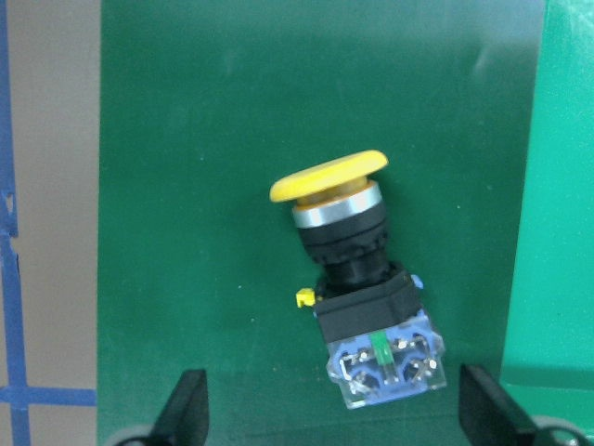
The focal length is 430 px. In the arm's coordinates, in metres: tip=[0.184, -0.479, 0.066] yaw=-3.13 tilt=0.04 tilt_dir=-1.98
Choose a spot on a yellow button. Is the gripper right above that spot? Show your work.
Yellow button: pixel (345, 169)
Spot straight below the gripper: (330, 378)
Offset right in the image ≈ 0.005 m
Offset up in the image ≈ 0.076 m
Image right, in the arm's axes = (cos(yaw), sin(yaw)) = (cos(-3.13), sin(-3.13)) = (-1.000, -0.012)
Image up, in the arm's axes = (-sin(yaw), cos(yaw)) = (0.012, -1.000)
Move = offset right × image right + offset up × image up = 0.005 × (-1.000, -0.012) + 0.076 × (0.012, -1.000) = (-0.004, -0.076) m
Target = tip + move = (0.184, -0.479) + (-0.004, -0.076) = (0.180, -0.555) m
Distance to move = √((-0.004)² + (-0.076)²) = 0.076 m
Lined up (within 0.02 m)? 0.076 ≥ 0.02, so no
